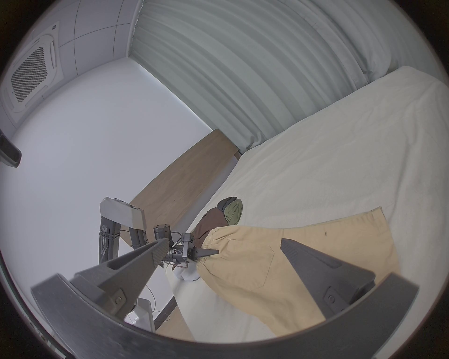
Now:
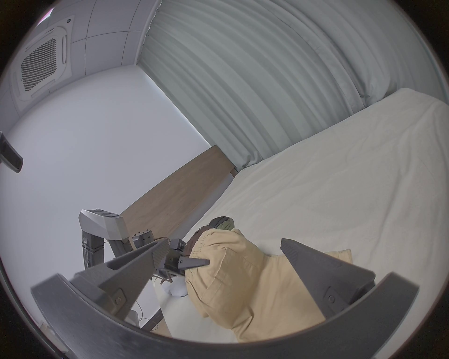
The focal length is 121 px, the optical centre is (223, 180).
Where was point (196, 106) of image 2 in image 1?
[194, 90]
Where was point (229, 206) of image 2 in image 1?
[236, 187]
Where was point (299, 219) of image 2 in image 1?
[309, 191]
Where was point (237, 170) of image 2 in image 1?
[241, 153]
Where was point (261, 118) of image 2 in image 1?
[262, 97]
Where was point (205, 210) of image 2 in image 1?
[211, 194]
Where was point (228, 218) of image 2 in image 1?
[235, 198]
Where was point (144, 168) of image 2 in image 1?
[147, 157]
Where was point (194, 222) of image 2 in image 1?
[202, 206]
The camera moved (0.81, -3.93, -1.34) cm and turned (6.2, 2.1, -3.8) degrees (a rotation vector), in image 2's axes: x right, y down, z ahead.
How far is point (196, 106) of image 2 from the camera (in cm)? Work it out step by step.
Same point in image 1: (194, 90)
Lens distortion: too large to triangulate
Estimated depth ≈ 131.0 cm
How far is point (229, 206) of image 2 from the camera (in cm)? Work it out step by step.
Same point in image 1: (236, 187)
Lens distortion: small
Without the rotation = (236, 187) rotated by (-6.2, -2.1, 3.8) degrees = (231, 201)
Parallax in y = 201 - 206 = -5 px, too small to triangulate
Estimated depth ≈ 86.5 cm
